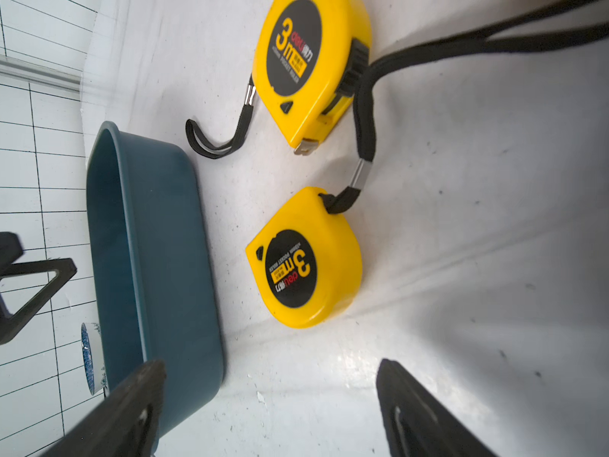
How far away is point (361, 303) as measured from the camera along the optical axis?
13.0 cm

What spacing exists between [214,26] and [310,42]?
5.24 inches

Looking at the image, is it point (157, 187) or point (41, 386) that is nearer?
point (157, 187)

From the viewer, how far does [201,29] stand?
203mm

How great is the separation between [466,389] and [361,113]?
10.6cm

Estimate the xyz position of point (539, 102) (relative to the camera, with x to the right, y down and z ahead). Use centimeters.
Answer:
(7.0, -3.5, 8.8)

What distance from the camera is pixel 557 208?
0.087 metres

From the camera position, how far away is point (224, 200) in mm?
197

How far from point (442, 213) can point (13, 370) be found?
847 millimetres

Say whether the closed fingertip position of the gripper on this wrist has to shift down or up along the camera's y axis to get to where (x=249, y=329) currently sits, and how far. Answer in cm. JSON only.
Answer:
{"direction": "down", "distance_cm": 2.0}

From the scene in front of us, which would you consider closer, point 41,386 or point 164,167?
point 164,167

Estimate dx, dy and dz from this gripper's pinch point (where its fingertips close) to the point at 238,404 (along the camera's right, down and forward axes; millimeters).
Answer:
(-43, 85, 111)

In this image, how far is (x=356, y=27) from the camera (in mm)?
102

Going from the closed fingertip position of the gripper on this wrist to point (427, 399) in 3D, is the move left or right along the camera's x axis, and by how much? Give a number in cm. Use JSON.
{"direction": "right", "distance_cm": 4.7}

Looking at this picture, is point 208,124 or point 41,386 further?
point 41,386

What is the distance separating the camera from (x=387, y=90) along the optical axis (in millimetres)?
115

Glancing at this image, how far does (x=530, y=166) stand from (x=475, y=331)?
2.17 inches

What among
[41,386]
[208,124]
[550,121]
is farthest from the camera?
[41,386]

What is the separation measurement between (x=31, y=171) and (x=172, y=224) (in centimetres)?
68.5

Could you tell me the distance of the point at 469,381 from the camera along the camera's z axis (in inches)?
4.12

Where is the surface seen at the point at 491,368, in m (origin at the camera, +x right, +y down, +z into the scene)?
(0.065, 0.046, 0.100)

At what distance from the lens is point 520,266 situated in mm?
93

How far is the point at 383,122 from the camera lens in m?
0.117

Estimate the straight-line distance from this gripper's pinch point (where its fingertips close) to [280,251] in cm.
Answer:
5.2

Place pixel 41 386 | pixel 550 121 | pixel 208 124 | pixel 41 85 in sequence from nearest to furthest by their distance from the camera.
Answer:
pixel 550 121 < pixel 208 124 < pixel 41 386 < pixel 41 85

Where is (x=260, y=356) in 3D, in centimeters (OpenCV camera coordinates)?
(-3.3, 8.6, 18.2)

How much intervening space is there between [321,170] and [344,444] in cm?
13.8
